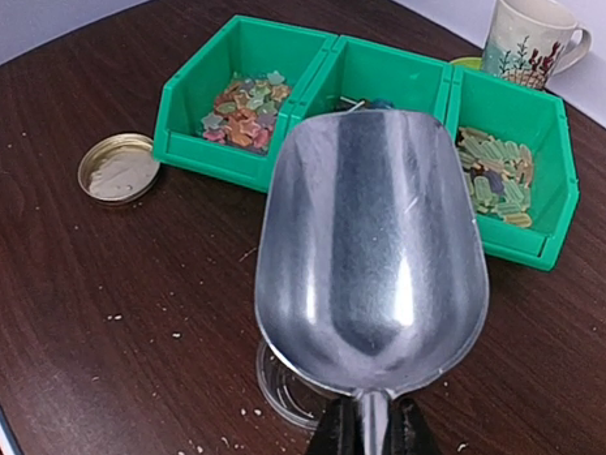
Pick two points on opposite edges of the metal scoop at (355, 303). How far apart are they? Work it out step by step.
True size ≈ 5.5 cm
Endpoints: (256, 303), (488, 303)
Apparent size = 488 - 256 = 232 px
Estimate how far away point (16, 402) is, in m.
0.225
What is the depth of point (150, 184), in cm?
36.9
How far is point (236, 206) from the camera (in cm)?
37.8
